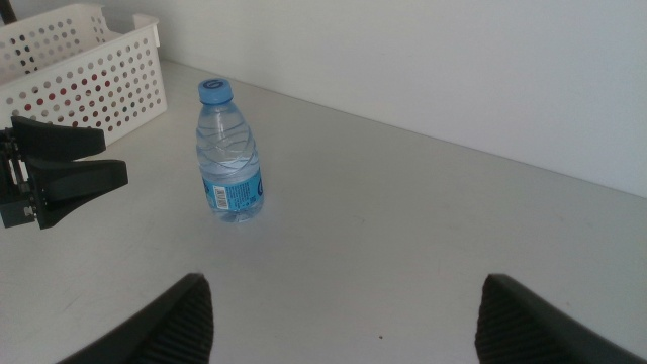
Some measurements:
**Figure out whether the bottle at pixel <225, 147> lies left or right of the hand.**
left

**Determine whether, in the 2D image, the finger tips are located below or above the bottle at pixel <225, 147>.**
below

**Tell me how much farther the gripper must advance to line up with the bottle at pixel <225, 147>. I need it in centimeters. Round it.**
36cm

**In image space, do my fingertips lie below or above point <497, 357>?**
above

